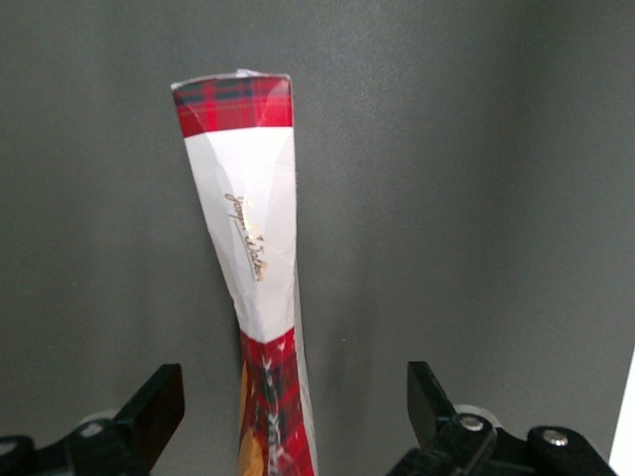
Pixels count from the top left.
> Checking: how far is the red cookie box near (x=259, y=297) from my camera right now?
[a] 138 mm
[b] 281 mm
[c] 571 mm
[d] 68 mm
a
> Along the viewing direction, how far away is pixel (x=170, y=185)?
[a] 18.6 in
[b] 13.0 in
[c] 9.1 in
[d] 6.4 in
c
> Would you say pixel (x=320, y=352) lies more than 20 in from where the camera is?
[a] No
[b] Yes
a
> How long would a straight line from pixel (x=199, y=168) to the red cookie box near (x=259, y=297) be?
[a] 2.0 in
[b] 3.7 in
a
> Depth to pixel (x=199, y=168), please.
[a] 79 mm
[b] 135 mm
b
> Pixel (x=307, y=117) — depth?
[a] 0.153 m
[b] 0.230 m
b
